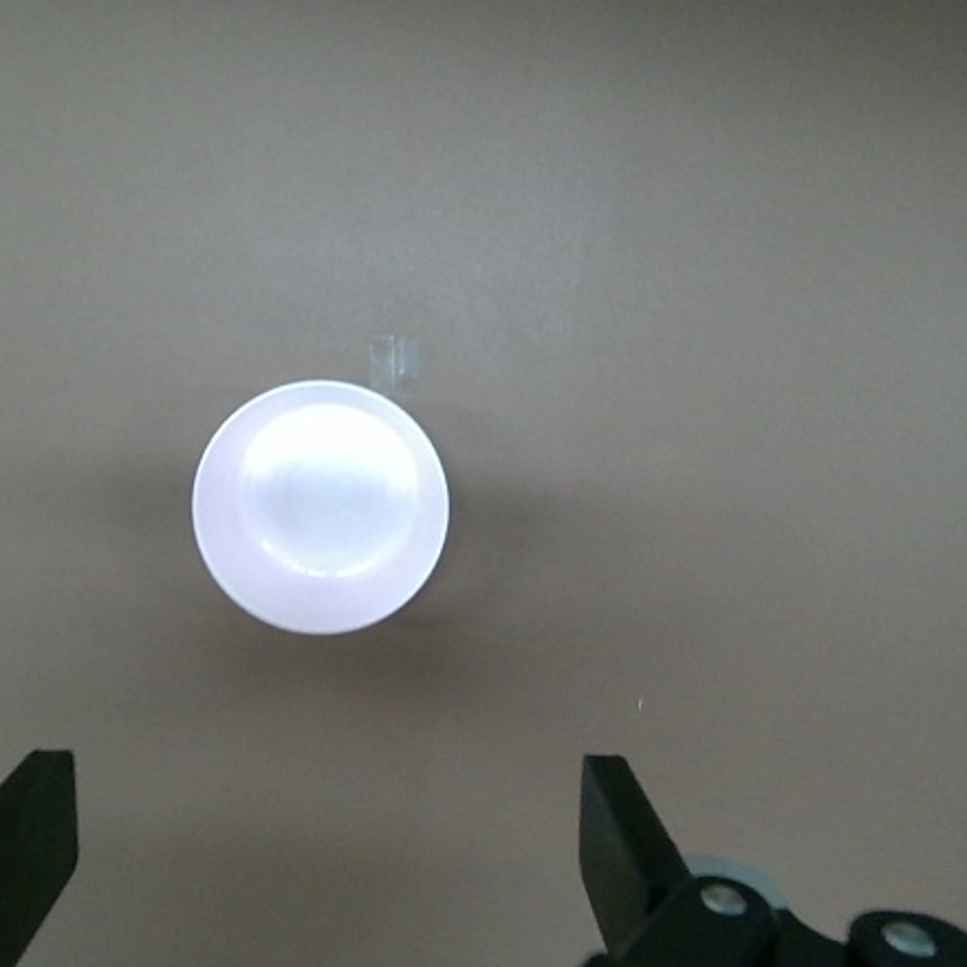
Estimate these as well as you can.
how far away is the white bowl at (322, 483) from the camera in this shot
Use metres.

0.443m

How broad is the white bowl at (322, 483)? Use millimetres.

123mm

